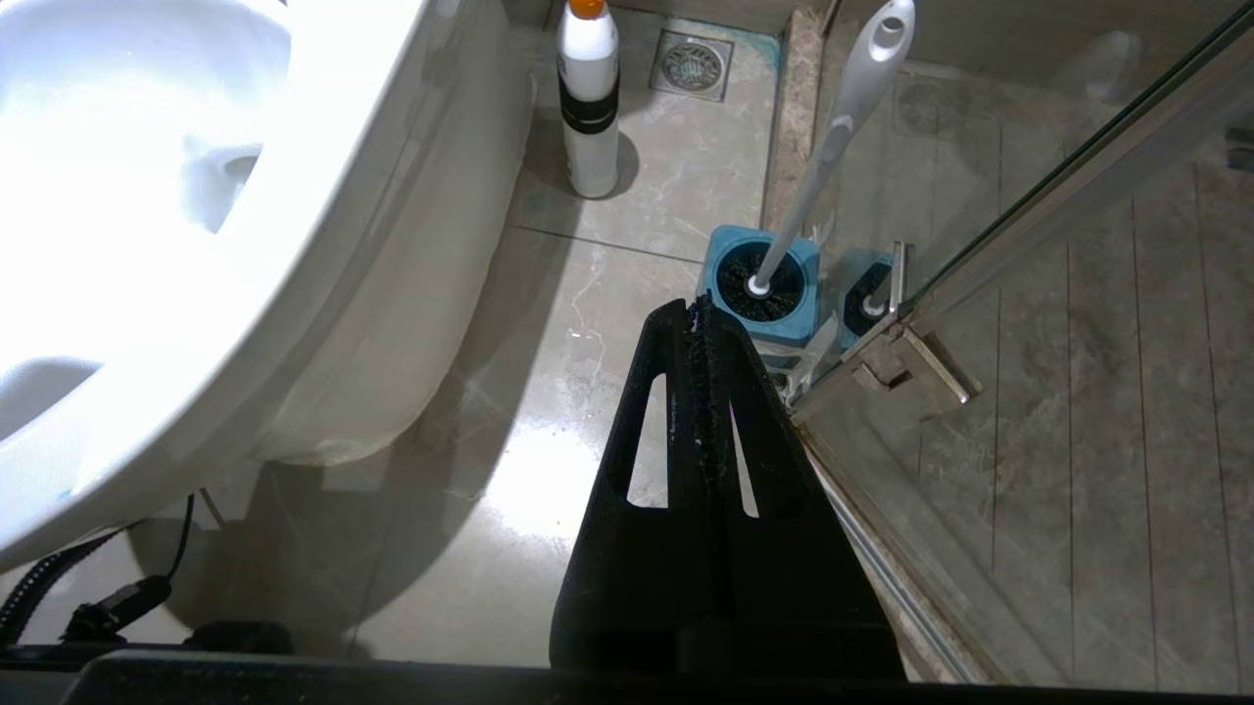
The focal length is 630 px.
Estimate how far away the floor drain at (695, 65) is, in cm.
80.7
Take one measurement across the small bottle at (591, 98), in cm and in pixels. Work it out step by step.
True size ≈ 5.2 cm
Endpoints: (560, 98), (617, 98)
Size in the image = 617 - 560 = 57 px
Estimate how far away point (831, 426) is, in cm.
53.9
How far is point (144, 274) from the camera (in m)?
0.46
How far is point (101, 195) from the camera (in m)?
0.46
